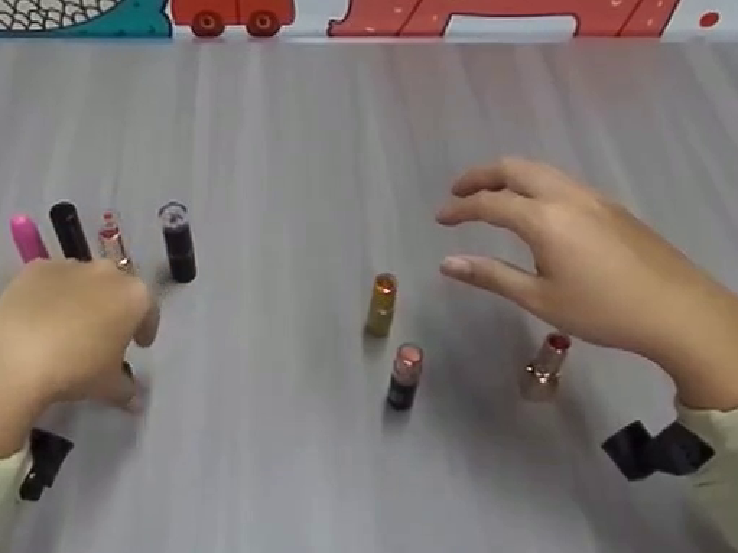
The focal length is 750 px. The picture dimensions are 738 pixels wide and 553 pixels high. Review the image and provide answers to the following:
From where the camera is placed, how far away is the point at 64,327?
37.1cm

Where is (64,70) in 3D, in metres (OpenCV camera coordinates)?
(-0.320, -0.215, 0.742)

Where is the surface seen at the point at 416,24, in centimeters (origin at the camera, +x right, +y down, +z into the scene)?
(5.2, -28.0, 83.6)

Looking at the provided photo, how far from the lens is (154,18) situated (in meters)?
0.81

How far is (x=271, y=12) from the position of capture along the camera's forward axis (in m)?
0.81

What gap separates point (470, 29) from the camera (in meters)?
0.85

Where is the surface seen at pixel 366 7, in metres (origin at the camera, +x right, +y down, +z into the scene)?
(-0.003, -0.296, 0.819)

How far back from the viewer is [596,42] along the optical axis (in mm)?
835

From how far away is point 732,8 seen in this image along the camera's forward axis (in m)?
0.85

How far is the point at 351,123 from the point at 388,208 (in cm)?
11.3

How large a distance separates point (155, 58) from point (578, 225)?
0.52m

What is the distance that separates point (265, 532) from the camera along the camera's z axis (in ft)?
1.61

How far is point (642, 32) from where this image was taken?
0.86 meters

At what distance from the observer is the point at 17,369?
1.148 feet
